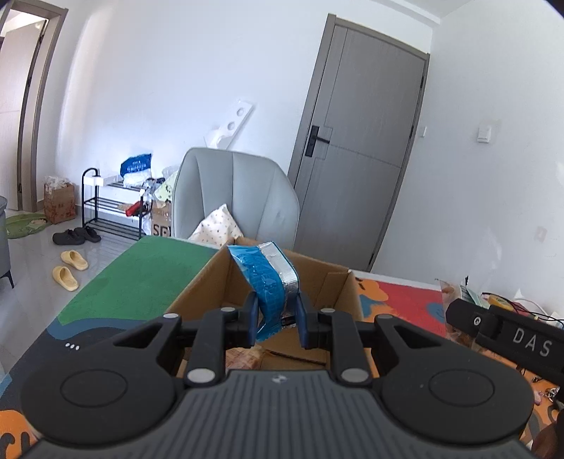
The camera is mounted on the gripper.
The range from the camera to the surface at x=140, y=179 is 170 cm.
Judging by eye, the surface at x=177, y=302 is 18 cm from the camera.
Of the surface at x=455, y=81 and the surface at x=72, y=224, the camera is closer to the surface at x=455, y=81.
In this image, the surface at x=332, y=248 is behind the surface at x=435, y=102 by roughly 62 cm.
Judging by eye, the surface at x=219, y=153 is 87 cm from the camera.
The distance from the surface at x=332, y=248 to the surface at x=219, y=153 is 139 cm.
